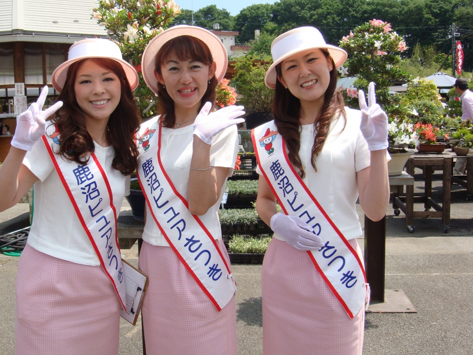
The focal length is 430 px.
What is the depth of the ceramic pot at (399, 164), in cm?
407.0
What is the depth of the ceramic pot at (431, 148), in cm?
551.2
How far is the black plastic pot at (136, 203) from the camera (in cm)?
233.0
